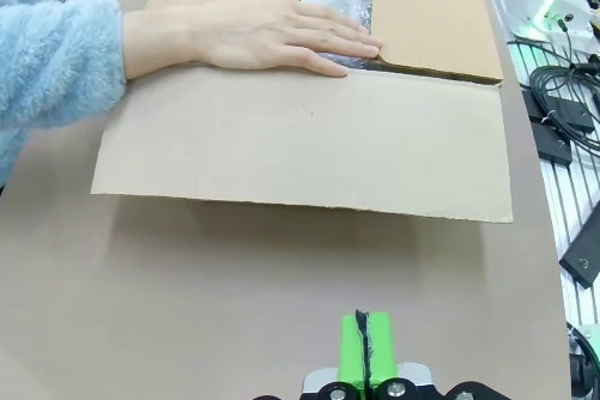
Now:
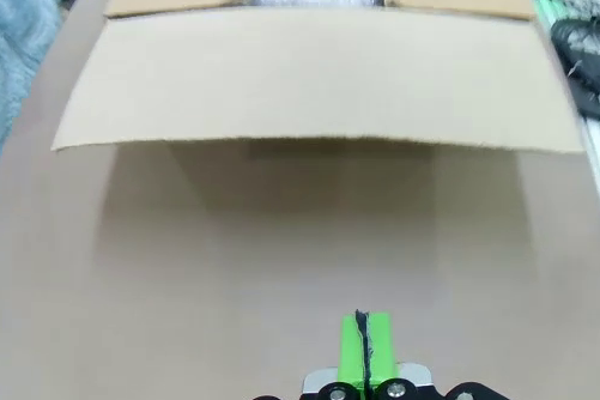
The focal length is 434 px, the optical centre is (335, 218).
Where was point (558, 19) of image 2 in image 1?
[537, 67]
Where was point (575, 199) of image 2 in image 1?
[531, 242]
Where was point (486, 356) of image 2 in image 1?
[443, 375]
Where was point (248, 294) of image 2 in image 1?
[239, 312]
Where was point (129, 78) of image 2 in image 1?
[148, 120]
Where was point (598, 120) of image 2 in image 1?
[566, 166]
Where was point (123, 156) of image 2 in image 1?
hidden
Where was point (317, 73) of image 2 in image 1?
[310, 130]
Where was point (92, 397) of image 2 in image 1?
[97, 395]
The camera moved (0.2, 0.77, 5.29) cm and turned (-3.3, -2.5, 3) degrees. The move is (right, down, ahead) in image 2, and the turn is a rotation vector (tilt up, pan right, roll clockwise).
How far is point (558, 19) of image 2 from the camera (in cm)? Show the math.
In image 1: (537, 67)
Lens distortion: too large to triangulate
Estimated depth ≈ 64.8 cm
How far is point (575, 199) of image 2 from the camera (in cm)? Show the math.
In image 1: (531, 242)
Lens distortion: too large to triangulate
Estimated depth ≈ 34.4 cm
